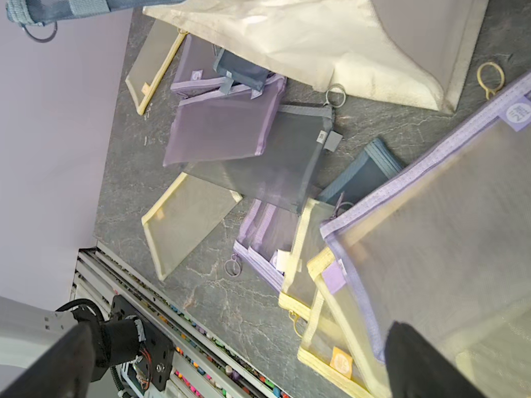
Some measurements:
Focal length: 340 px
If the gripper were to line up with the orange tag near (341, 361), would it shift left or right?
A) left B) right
B)
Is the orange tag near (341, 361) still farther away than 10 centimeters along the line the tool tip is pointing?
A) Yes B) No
A)
